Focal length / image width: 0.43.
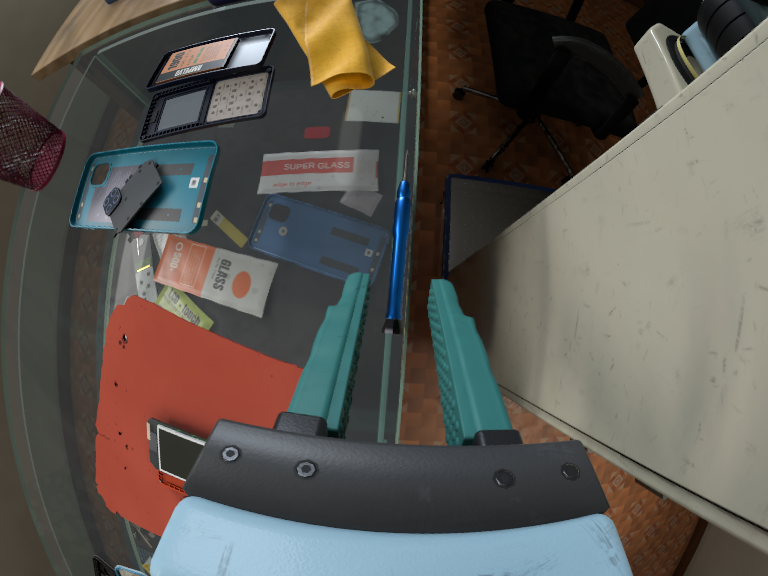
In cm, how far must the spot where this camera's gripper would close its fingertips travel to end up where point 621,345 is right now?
17.1

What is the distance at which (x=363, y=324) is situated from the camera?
0.432 ft

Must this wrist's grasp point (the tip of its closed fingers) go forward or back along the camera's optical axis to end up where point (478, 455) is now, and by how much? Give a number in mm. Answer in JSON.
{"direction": "back", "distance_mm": 111}

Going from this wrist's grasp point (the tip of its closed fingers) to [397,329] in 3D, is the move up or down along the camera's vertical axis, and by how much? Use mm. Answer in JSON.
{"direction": "down", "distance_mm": 22}

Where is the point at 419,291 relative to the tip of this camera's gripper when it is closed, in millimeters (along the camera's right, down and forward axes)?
(117, 11, 977)

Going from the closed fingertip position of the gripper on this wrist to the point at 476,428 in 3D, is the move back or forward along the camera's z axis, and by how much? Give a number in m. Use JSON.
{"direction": "back", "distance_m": 0.092}

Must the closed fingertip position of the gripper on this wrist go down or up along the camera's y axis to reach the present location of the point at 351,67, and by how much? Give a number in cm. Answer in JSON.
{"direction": "up", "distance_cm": 15.4}

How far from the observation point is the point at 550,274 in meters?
0.318

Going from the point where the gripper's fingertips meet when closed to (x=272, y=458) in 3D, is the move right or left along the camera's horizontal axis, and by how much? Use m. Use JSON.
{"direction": "left", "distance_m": 0.029}

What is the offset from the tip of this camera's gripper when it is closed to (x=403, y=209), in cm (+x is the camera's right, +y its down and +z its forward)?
(0.3, -4.7, 1.9)

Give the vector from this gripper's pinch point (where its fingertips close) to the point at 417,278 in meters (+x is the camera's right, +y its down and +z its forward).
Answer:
(0.110, -0.035, 0.981)

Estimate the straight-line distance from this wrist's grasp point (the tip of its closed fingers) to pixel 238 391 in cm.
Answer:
11.9

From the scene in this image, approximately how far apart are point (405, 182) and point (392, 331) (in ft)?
0.292

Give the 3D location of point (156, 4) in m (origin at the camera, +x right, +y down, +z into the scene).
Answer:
(-0.288, -0.359, 0.227)

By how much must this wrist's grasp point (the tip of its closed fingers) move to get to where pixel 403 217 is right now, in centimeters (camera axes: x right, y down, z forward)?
(0.3, -4.3, 1.9)

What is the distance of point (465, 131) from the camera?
1203mm

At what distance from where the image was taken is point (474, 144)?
3.928 feet

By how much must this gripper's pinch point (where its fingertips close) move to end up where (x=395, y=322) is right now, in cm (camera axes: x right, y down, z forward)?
(-0.2, 1.8, 1.4)
